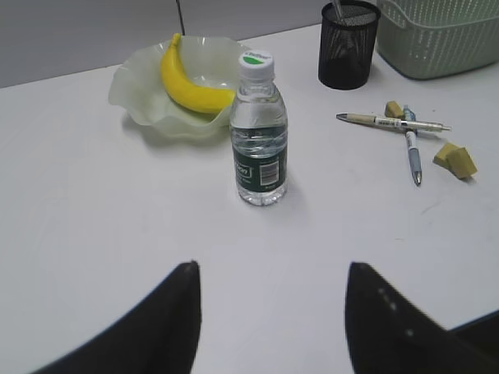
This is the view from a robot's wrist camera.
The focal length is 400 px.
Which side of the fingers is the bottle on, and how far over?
0.3 in to the left.

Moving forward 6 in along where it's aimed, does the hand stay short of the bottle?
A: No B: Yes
B

